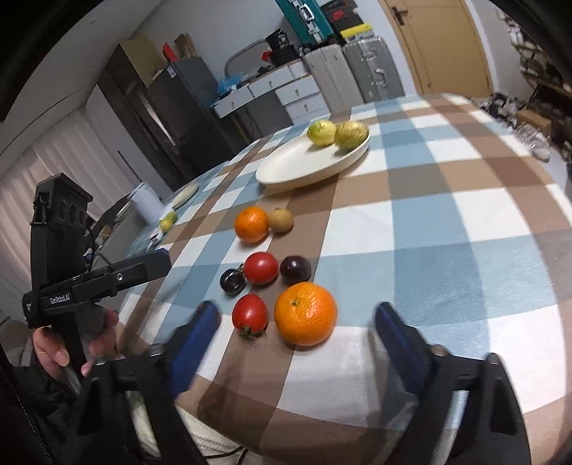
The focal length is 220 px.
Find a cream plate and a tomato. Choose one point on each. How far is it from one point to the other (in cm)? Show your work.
Cream plate: at (286, 168), depth ≈ 36.7 cm
Tomato: at (250, 315), depth ≈ 15.5 cm
Offset in the image plane ≈ 18.9 cm
Depth offset = 36.7 - 15.5 = 21.2 cm
Straight-line distance = √(offset in the image plane² + depth offset²) = √(18.9² + 21.2²) = 28.4 cm
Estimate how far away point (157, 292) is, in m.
0.294
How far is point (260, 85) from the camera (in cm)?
151.3
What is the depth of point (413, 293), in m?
0.134
